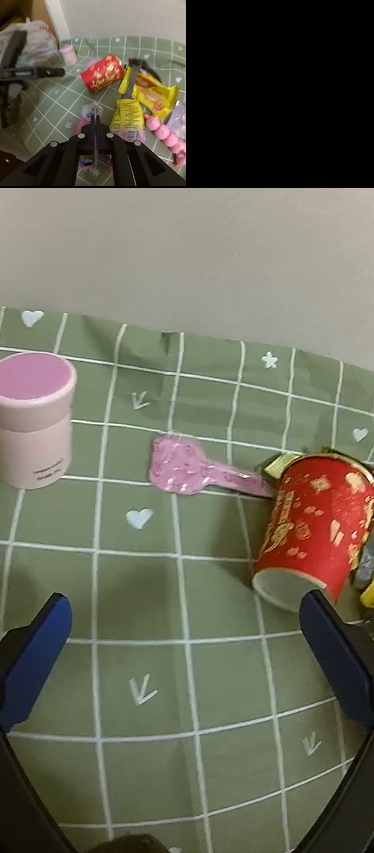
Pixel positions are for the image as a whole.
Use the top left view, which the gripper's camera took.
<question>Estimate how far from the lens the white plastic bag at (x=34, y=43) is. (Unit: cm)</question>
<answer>20.8 cm</answer>
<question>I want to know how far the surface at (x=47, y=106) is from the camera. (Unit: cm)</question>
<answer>20.2 cm</answer>
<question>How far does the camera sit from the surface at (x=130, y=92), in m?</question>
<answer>0.160 m</answer>
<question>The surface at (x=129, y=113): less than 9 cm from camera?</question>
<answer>nope</answer>
